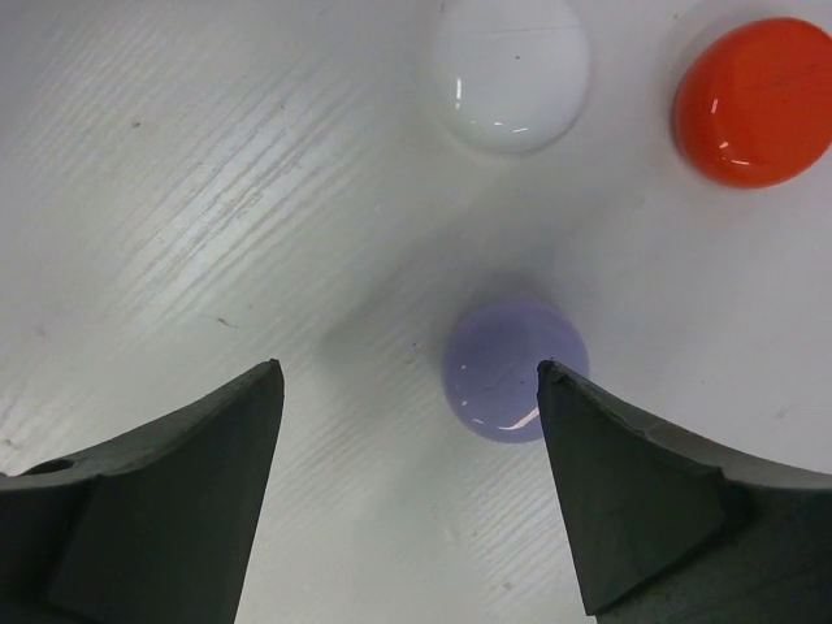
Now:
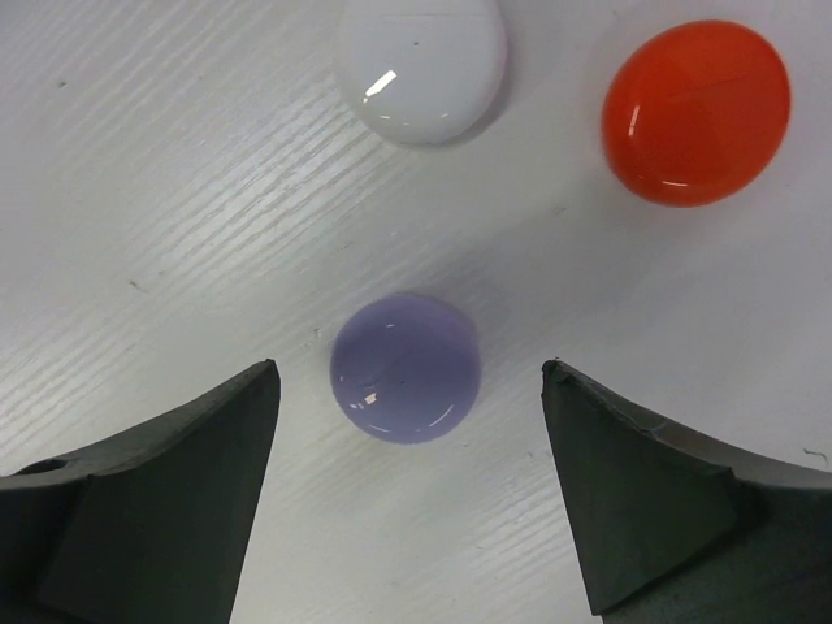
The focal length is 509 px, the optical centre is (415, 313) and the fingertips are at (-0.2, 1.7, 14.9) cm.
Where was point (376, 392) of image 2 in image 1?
[498, 393]
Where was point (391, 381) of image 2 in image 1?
[513, 382]
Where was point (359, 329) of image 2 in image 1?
[470, 335]
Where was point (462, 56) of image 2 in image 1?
[558, 65]
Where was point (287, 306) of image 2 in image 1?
[384, 325]
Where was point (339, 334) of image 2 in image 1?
[448, 343]
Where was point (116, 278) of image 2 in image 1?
[204, 317]
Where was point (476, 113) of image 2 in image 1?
[570, 117]
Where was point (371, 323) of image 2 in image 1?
[481, 327]
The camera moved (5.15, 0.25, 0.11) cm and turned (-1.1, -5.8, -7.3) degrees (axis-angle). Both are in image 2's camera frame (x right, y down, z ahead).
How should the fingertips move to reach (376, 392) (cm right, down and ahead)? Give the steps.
In image 1: (498, 393)
Lens distortion: small
Corrected for the turn = (498, 393) rotated by (1.1, 5.8, 7.3) degrees = (541, 398)
Disparity in x = 541 − 376 = 165 px
Pixels from centre = 541 − 415 = 126 px
Depth = (focal length × move right − pixels from centre × move ahead) / disparity = (509 × 5.15 − 126 × 0.11) / 165 = (2621.35 − 13.86) / 165 = 2607.49 / 165 = 15.8 cm
Right of the camera = (x − centre x) × depth / focal length = (376 − 415) × 15.8 / 509 = -1.2 cm
Down from the camera = (y − centre y) × depth / focal length = (392 − 313) × 15.8 / 509 = 2.5 cm
From the fingertips = (right, down, depth) − fingertips = (-1.2, 2.5, 15.8) − (-0.2, 1.7, 14.9) = (-1.0, 0.8, 0.9) cm
Between the fingers? maybe
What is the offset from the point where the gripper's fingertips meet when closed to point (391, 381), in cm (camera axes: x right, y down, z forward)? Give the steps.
In image 1: (513, 382)
Lens distortion: small
Corrected for the turn = (513, 382) rotated by (1.1, 5.8, 7.3) degrees = (558, 389)
Disparity in x = 558 − 391 = 167 px
Pixels from centre = 558 − 415 = 143 px
Depth = (focal length × move right − pixels from centre × move ahead) / disparity = (509 × 5.15 − 143 × 0.11) / 167 = (2621.35 − 15.73) / 167 = 2605.62 / 167 = 15.6 cm
Right of the camera = (x − centre x) × depth / focal length = (391 − 415) × 15.6 / 509 = -0.7 cm
Down from the camera = (y − centre y) × depth / focal length = (381 − 313) × 15.6 / 509 = 2.1 cm
From the fingertips = (right, down, depth) − fingertips = (-0.7, 2.1, 15.6) − (-0.2, 1.7, 14.9) = (-0.5, 0.4, 0.7) cm
Between the fingers? yes
